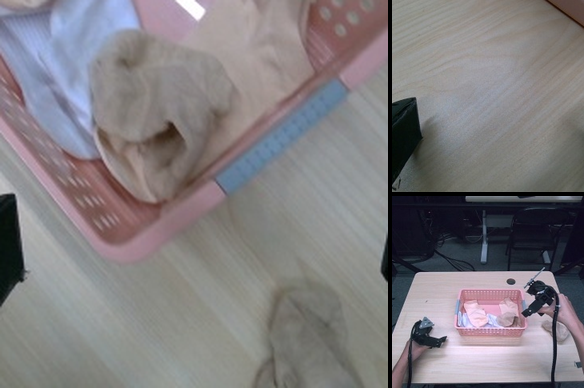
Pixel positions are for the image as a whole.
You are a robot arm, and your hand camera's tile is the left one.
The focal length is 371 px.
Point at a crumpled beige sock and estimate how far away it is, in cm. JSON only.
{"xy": [155, 109], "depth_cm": 22.0}
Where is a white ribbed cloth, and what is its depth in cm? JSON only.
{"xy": [65, 57], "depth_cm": 23.3}
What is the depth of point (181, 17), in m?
0.265
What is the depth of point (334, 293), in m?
0.256
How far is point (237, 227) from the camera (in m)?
0.259
